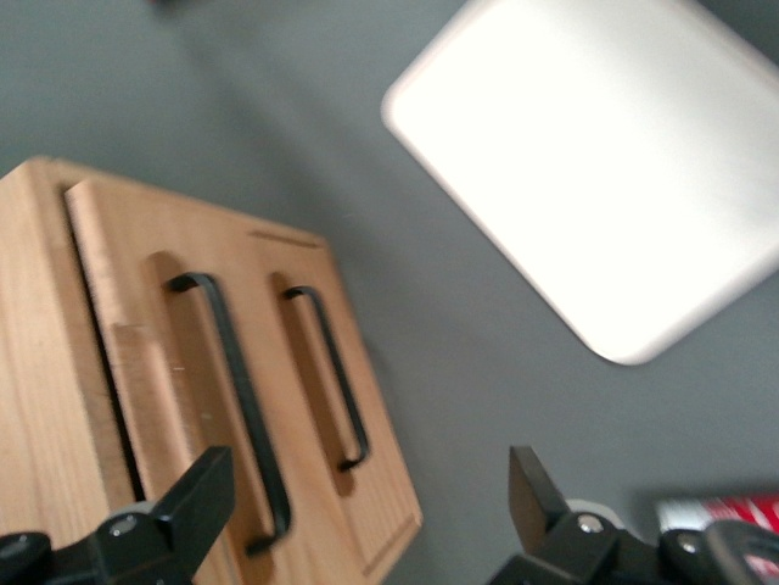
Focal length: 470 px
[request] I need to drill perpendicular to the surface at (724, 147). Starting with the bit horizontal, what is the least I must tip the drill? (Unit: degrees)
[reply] 90°
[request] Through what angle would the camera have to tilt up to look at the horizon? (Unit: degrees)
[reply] 69°
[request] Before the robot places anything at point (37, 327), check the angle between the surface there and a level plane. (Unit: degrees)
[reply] 2°
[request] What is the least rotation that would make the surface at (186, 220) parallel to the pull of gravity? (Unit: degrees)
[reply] 3°
